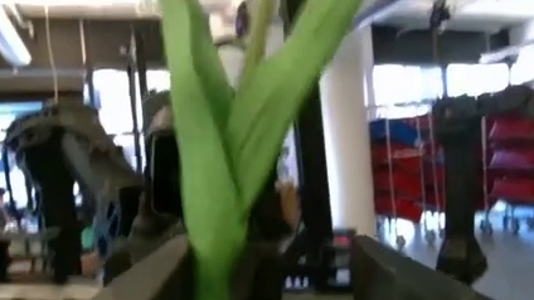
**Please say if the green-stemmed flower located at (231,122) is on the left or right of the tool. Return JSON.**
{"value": "left"}

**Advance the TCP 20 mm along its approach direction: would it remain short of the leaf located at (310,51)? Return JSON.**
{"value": false}

